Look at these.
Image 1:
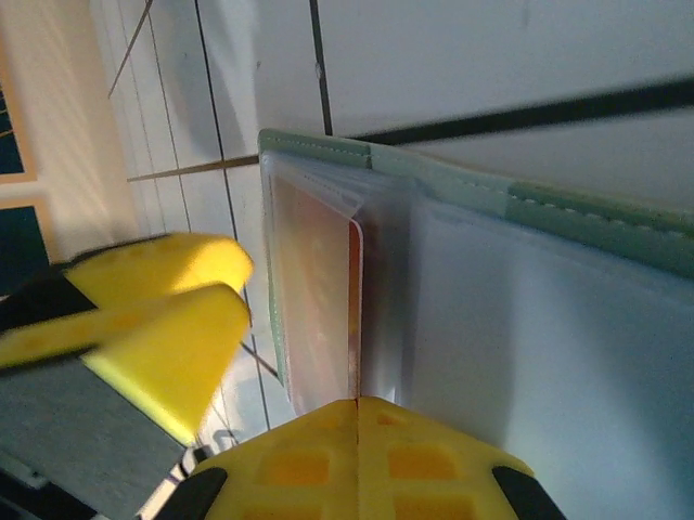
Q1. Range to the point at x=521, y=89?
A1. 6.8 centimeters

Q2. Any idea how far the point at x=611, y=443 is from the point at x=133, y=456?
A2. 10.5 centimeters

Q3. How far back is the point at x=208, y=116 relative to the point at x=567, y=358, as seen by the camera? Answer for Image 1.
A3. 13.6 centimeters

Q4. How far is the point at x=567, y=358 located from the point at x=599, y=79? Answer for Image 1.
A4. 4.3 centimeters

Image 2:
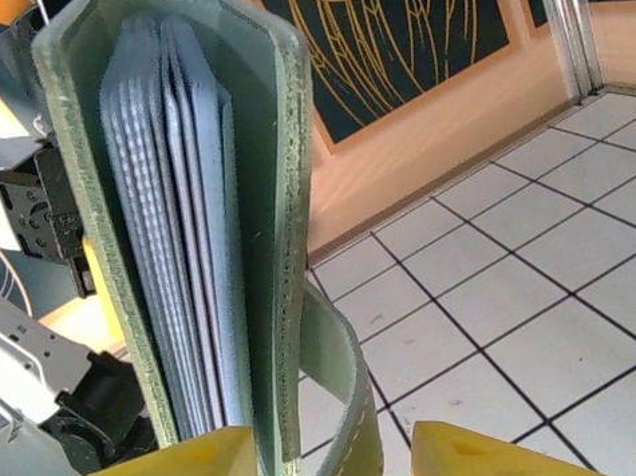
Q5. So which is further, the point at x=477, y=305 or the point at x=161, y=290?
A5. the point at x=477, y=305

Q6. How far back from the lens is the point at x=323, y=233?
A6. 84.0 centimeters

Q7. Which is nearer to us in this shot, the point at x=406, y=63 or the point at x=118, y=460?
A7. the point at x=118, y=460

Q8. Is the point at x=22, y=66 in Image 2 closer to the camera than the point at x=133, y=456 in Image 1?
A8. no

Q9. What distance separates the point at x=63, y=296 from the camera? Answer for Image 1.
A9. 15.3 centimeters

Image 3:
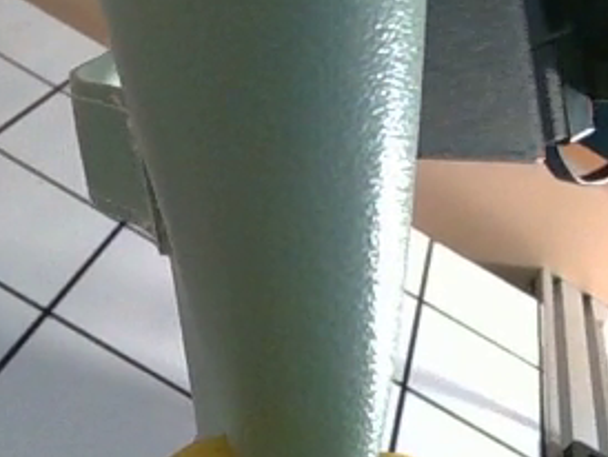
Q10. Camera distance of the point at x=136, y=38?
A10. 6.4 centimeters

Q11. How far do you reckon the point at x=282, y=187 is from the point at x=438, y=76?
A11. 9.9 centimeters

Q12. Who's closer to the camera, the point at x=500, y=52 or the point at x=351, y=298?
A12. the point at x=351, y=298

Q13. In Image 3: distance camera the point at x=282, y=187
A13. 6.3 centimeters

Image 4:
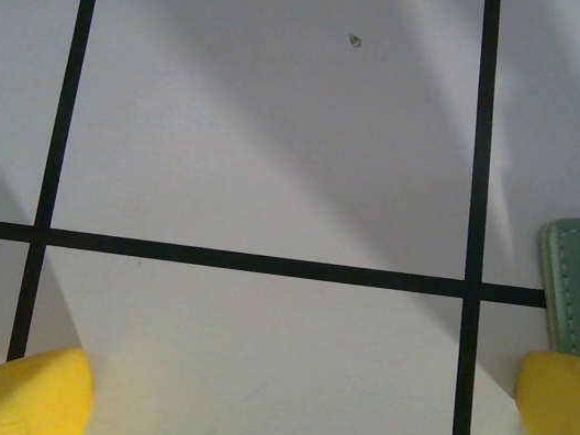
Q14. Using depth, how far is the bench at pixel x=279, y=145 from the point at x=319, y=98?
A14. 1.5 centimeters

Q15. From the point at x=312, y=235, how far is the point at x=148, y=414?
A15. 5.3 centimeters

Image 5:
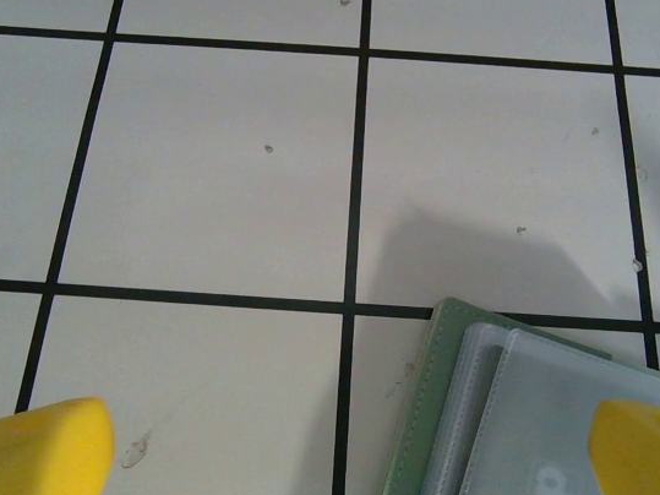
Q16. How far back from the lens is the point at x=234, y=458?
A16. 14.7 centimeters

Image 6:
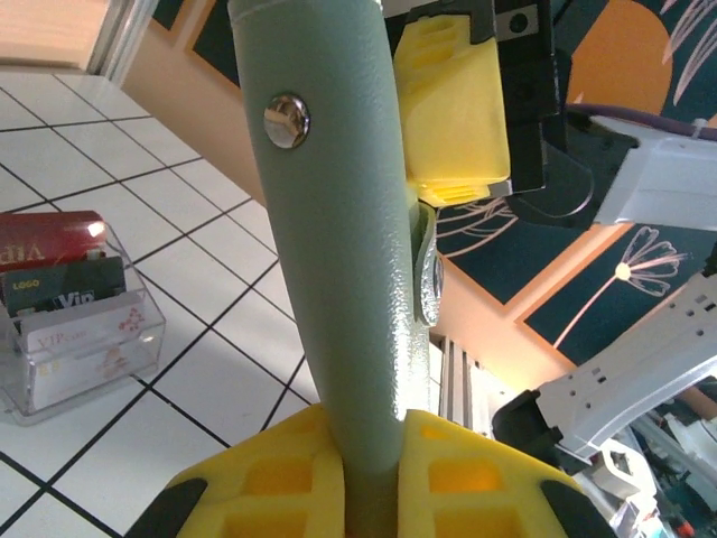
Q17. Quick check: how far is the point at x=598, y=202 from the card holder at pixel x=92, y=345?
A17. 34.7 centimeters

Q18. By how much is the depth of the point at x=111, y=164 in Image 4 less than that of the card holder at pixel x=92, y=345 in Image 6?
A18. 21.0 centimeters

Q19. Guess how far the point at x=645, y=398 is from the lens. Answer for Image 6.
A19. 38.1 centimeters

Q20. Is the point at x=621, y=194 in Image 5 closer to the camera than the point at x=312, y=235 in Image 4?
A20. no

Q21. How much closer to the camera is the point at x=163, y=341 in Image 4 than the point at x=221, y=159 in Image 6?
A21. 65.1 centimeters

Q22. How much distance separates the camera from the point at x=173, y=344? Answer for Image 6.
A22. 40.5 centimeters

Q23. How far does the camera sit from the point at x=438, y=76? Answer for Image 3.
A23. 15.6 centimeters

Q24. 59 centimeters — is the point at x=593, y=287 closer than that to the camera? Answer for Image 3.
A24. no

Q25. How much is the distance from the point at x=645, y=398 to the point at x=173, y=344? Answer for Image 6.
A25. 42.3 centimeters

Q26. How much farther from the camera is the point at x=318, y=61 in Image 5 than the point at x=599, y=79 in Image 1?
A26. 12.8 centimeters

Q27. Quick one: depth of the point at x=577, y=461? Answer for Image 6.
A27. 41.9 centimeters

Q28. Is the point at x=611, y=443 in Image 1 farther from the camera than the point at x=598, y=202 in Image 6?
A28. no

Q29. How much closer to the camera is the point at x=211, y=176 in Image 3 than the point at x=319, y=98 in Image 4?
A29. 3.9 centimeters

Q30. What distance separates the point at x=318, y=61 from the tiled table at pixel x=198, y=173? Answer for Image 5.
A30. 6.3 centimeters

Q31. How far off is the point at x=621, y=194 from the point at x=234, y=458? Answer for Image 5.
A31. 15.9 centimeters

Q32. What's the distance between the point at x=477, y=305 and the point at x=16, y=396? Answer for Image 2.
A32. 43.5 centimeters

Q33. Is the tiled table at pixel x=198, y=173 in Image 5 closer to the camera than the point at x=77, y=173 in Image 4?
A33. no

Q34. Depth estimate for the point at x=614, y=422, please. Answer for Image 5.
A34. 8.6 centimeters

